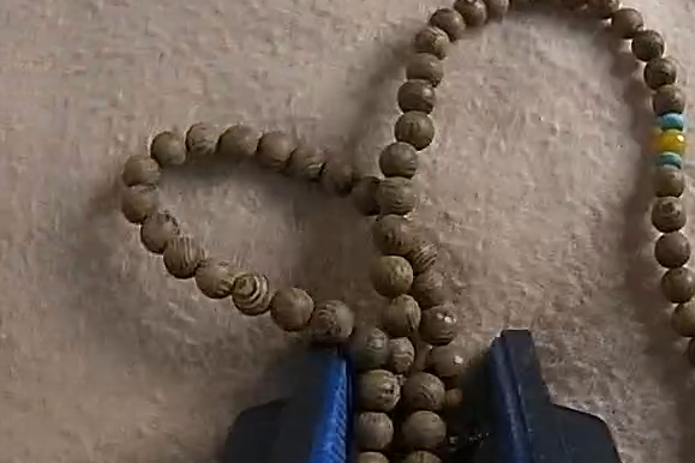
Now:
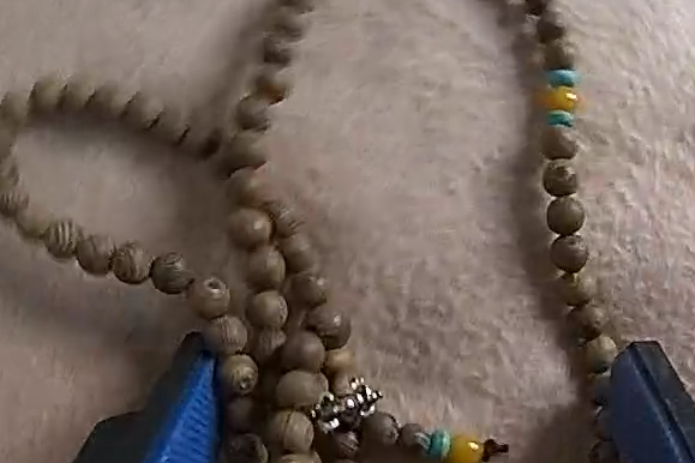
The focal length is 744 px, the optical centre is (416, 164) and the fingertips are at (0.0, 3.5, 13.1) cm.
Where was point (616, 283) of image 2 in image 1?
out of view
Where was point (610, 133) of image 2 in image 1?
out of view
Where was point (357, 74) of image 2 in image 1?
[482, 120]
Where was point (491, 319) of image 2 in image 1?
[602, 357]
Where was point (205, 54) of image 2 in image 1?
[337, 96]
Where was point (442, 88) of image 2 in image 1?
[564, 133]
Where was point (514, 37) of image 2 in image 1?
[627, 84]
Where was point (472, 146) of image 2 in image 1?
[593, 191]
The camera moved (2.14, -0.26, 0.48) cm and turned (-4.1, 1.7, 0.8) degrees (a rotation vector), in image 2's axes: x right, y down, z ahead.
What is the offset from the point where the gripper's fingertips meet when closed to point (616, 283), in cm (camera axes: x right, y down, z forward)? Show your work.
Match in image 1: out of view, so can't triangulate
Estimated depth ≈ 14.1 cm
Right of the camera ≈ 3.9 cm
Down from the camera ≈ 2.4 cm
Offset = (right, down, depth) - fingertips = (3.9, 2.4, 14.1) - (0.0, 3.5, 13.1) = (3.9, -1.1, 1.0) cm
Would the fingertips close on that exact spot? maybe
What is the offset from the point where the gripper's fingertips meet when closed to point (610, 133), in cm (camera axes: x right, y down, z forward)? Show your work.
Match in image 1: out of view, so can't triangulate
Estimated depth ≈ 15.3 cm
Right of the camera = (x - centre x) · depth / focal length = (610 - 416) · 15.3 / 744 = 4.0 cm
Down from the camera = (y - centre y) · depth / focal length = (133 - 164) · 15.3 / 744 = -0.6 cm
Offset = (right, down, depth) - fingertips = (4.0, -0.6, 15.3) - (0.0, 3.5, 13.1) = (4.0, -4.1, 2.2) cm
Would the fingertips close on that exact spot? no
